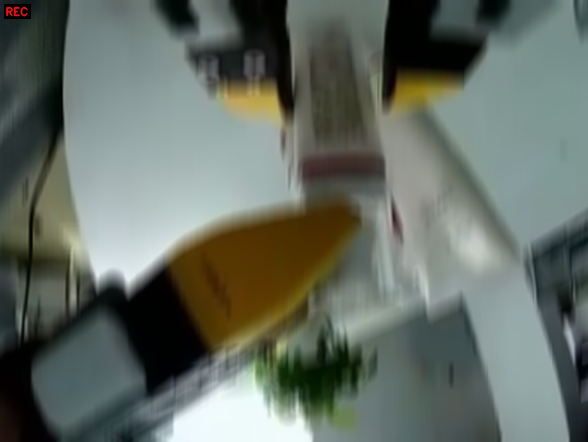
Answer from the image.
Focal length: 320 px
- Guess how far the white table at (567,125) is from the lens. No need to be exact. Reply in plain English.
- From where the picture was taken, the white table at (567,125) is about 293 millimeters away.
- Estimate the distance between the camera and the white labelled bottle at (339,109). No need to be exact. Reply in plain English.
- Relative to the camera, the white labelled bottle at (339,109) sits at a depth of 99 millimeters.
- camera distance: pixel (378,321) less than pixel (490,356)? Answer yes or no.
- Yes
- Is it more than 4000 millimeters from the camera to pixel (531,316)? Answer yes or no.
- No
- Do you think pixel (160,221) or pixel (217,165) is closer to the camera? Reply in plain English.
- Of pixel (160,221) and pixel (217,165), the one in front from the camera's view is pixel (217,165).
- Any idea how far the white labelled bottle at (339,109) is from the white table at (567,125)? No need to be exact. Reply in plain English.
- The direct distance between the white labelled bottle at (339,109) and the white table at (567,125) works out to 412 millimeters.
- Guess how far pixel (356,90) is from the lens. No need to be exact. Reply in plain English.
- Along the camera's viewing axis, pixel (356,90) is 101 millimeters out.
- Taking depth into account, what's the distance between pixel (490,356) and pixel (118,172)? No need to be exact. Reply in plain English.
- Measured in 3D, the distance from pixel (490,356) to pixel (118,172) is 3212 millimeters.
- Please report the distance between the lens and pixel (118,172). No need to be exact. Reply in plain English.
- The estimated depth of pixel (118,172) from the camera is 266 millimeters.
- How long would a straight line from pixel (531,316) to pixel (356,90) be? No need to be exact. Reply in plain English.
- Pixel (531,316) and pixel (356,90) are 2982 millimeters apart.
